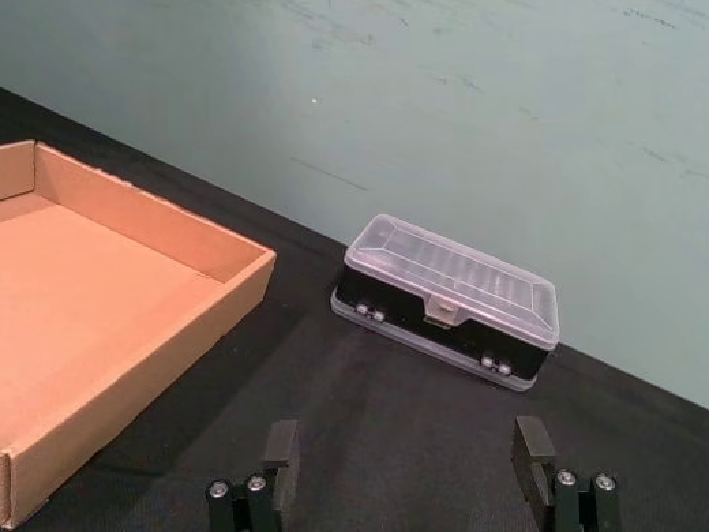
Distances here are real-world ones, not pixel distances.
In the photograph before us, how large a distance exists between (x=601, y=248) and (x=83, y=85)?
2.682 feet

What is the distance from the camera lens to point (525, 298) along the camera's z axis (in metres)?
0.397

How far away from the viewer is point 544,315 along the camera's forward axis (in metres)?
0.383

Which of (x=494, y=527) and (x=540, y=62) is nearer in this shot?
(x=494, y=527)

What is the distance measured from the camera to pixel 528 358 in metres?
0.366

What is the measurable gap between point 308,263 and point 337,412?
0.157m

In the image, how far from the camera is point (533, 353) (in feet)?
1.195

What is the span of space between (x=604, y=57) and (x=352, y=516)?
55.9 cm

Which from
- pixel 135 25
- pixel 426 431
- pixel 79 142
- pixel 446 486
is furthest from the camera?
pixel 135 25

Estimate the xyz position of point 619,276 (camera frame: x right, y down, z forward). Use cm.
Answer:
(33.7, 1.3, 67.3)

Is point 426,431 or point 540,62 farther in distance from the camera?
point 540,62

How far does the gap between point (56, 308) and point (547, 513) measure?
0.281 m

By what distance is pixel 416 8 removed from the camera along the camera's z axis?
2.092 ft

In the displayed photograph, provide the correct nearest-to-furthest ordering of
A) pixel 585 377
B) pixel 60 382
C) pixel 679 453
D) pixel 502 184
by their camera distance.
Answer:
pixel 60 382 → pixel 679 453 → pixel 585 377 → pixel 502 184

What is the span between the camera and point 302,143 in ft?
2.495

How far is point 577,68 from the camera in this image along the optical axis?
0.600 meters

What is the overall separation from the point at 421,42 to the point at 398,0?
0.057 metres

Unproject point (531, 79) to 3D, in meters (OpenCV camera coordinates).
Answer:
(0.209, -0.221, 0.622)

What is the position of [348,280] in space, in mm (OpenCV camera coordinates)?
(-4, 10, 377)

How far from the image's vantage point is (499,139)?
0.662m

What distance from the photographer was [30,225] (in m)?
0.366

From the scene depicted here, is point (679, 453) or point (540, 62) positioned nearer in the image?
point (679, 453)

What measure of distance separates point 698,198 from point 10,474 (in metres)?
0.681
